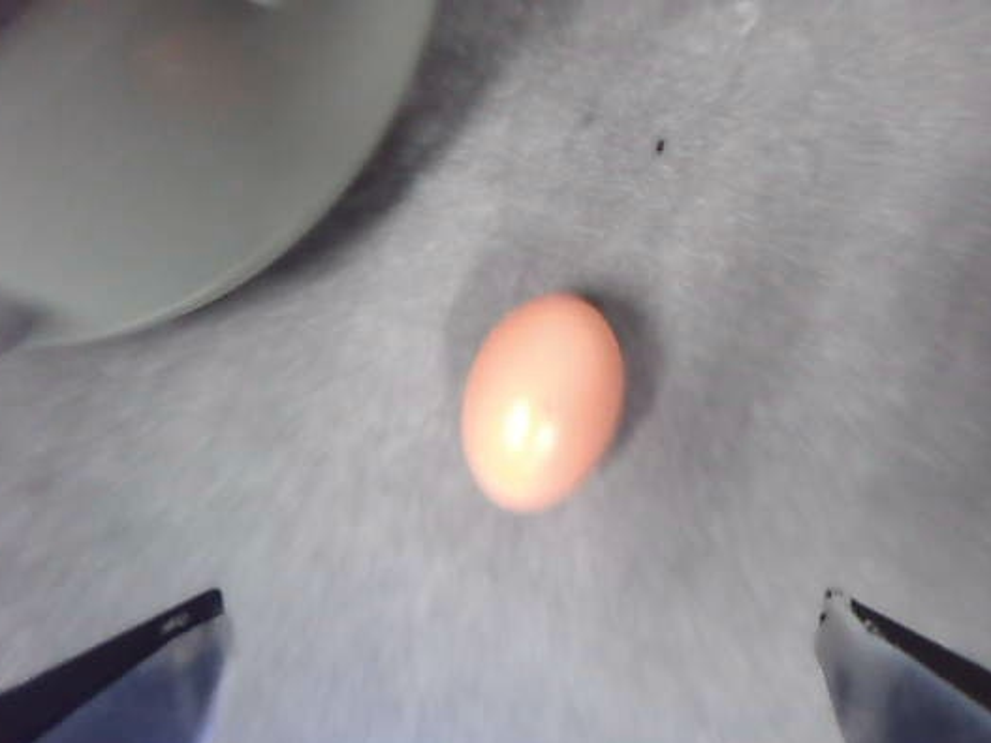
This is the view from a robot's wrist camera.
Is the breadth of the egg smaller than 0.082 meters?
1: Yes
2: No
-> 1: Yes
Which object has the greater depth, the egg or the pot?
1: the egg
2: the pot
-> 1: the egg
